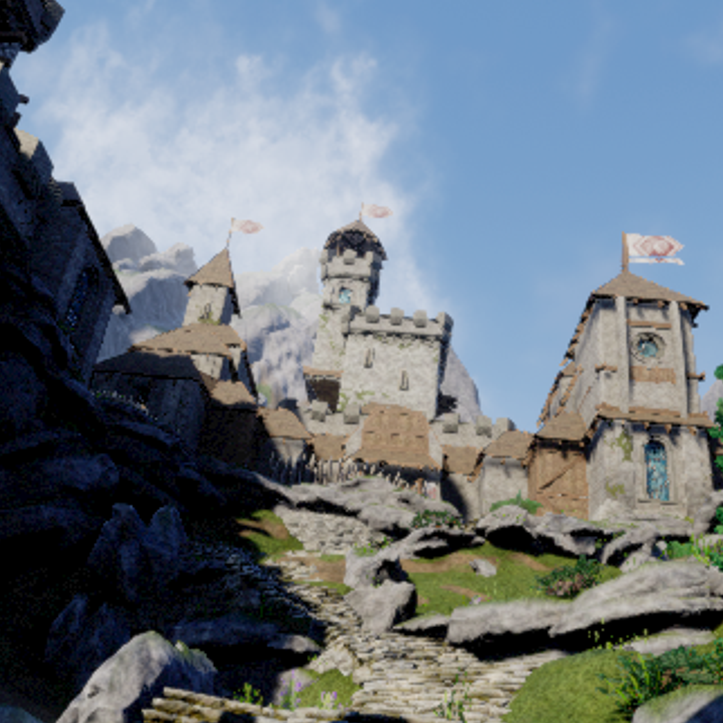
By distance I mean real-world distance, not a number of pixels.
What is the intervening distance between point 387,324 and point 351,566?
54.0 metres

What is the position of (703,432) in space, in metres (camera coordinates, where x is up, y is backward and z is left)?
(-4.29, -40.86, -19.86)

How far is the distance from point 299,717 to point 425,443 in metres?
39.1

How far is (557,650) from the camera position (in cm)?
1715

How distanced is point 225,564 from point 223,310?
4233 centimetres

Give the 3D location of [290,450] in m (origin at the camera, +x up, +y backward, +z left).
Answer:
(-6.12, -47.21, 4.63)

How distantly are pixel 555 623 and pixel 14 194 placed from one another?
24.7 meters

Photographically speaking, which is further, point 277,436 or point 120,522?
point 277,436

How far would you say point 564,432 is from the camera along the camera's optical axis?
44.4 meters

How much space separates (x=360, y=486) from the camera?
3720 cm

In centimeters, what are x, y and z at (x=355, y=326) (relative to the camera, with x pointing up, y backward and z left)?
(308, -7762, 50)

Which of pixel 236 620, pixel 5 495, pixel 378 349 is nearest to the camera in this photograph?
pixel 236 620

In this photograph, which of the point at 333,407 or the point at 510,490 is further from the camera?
the point at 333,407

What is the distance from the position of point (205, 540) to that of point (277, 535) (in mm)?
7858

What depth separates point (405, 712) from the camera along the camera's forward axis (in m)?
12.7

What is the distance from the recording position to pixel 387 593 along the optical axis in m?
21.1

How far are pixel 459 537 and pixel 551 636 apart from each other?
37.5 feet

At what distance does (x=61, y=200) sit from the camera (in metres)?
31.3

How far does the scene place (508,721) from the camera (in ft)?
35.8

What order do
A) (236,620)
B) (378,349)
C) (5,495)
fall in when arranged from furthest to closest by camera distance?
1. (378,349)
2. (5,495)
3. (236,620)

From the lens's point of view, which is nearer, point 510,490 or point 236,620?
point 236,620

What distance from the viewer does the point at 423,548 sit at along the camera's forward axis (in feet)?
91.3

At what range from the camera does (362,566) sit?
24227mm
